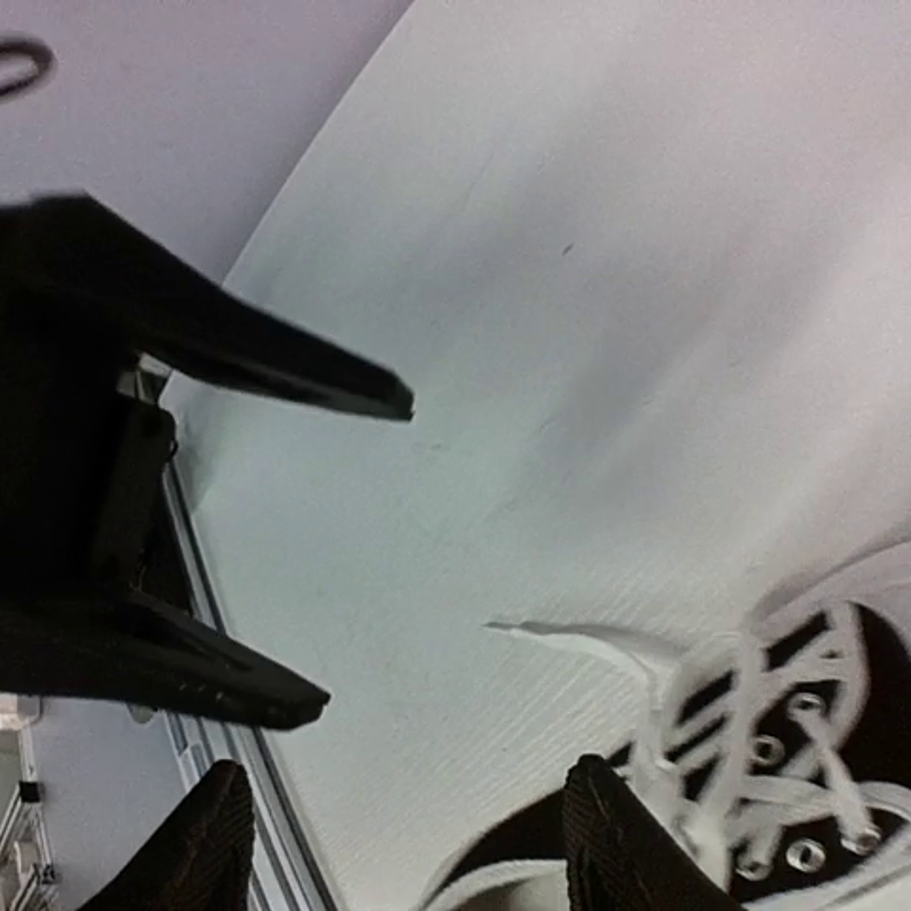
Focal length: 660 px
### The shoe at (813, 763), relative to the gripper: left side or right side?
right

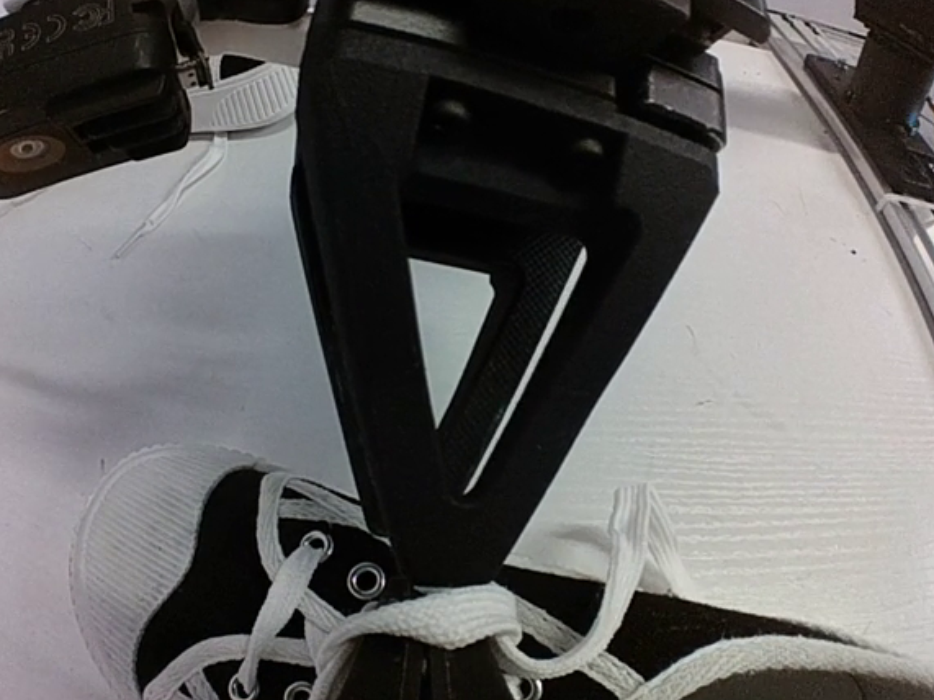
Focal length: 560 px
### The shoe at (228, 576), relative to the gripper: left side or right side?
left

